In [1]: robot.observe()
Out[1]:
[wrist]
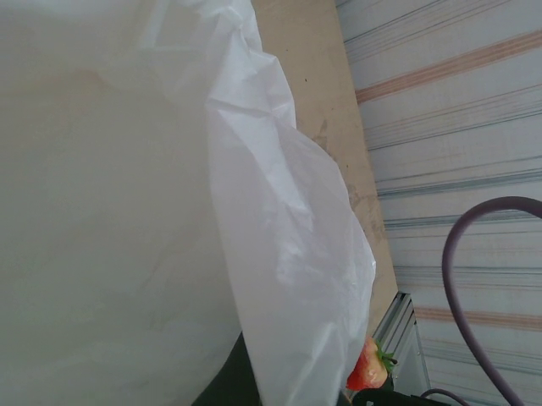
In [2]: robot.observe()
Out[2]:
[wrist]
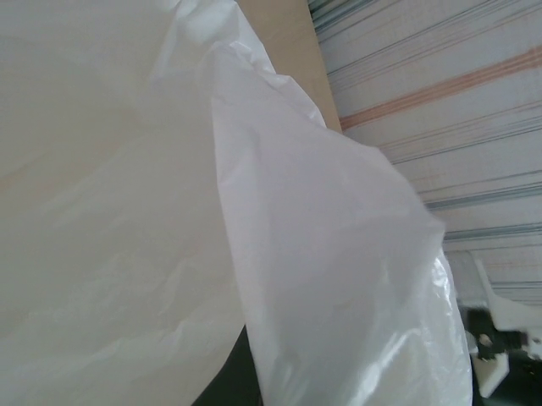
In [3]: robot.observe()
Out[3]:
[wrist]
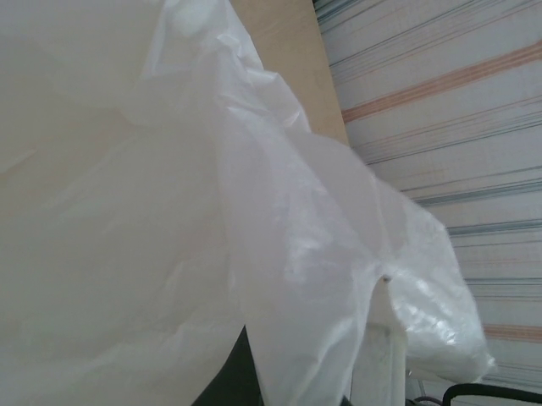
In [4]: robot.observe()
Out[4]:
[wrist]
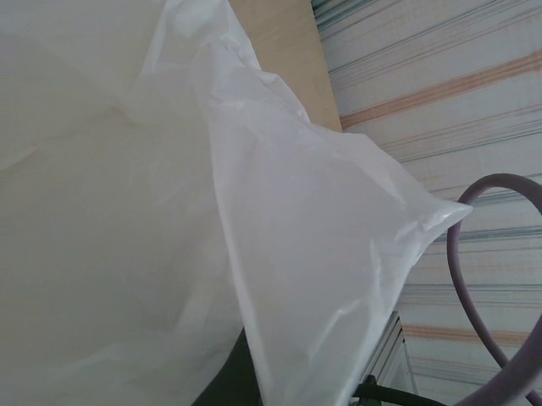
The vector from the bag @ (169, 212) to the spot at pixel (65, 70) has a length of 15.2 centimetres.
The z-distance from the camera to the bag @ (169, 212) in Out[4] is 33.1 centimetres.
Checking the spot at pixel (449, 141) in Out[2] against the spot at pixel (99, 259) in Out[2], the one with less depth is the spot at pixel (99, 259) in Out[2].
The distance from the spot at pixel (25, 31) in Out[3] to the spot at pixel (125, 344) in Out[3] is 26.2 centimetres.
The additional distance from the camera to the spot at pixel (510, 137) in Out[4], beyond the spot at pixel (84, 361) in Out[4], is 34.2 centimetres.
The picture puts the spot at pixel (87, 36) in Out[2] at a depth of 30.1 centimetres.
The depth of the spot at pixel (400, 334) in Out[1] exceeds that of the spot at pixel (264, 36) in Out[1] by 26.5 centimetres.
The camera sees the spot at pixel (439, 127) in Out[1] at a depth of 64.8 centimetres.
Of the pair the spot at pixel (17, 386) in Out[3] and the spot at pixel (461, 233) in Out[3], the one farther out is the spot at pixel (461, 233) in Out[3].
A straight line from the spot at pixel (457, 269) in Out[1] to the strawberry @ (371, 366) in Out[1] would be 45.9 centimetres long.
